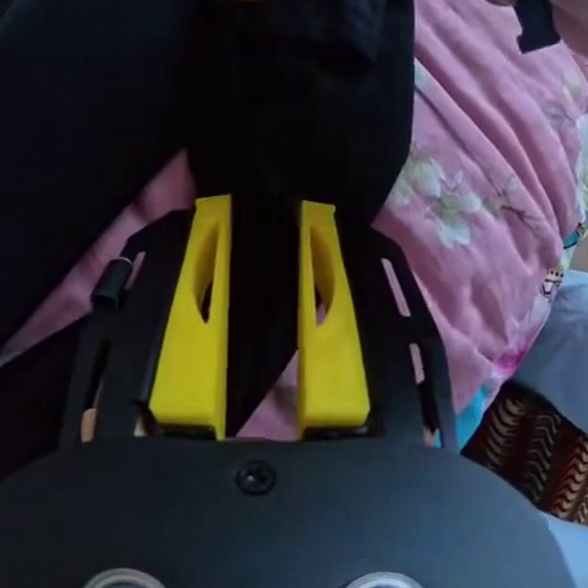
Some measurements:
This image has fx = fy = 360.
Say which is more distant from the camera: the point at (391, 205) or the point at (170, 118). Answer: The point at (391, 205).
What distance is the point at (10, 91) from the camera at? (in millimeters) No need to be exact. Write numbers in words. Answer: One hundred thirty-one millimetres.
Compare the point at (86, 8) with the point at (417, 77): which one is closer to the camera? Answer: The point at (86, 8).
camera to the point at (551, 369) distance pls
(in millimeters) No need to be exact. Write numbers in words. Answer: Three hundred ninety-nine millimetres.
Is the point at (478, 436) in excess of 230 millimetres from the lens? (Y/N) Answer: Y.
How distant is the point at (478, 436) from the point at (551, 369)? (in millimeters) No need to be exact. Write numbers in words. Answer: One hundred forty-six millimetres.
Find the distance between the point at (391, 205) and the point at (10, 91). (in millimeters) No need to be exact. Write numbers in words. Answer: Two hundred forty-three millimetres.
